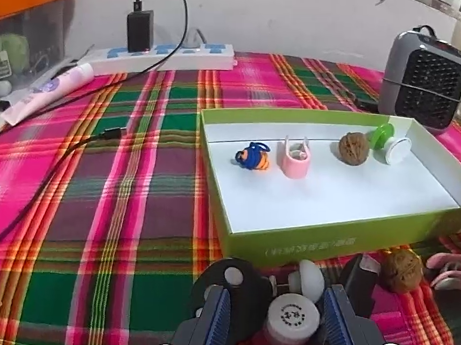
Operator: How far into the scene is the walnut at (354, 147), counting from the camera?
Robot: 26.7 centimetres, roughly.
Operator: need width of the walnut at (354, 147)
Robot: Around 2.9 centimetres across.
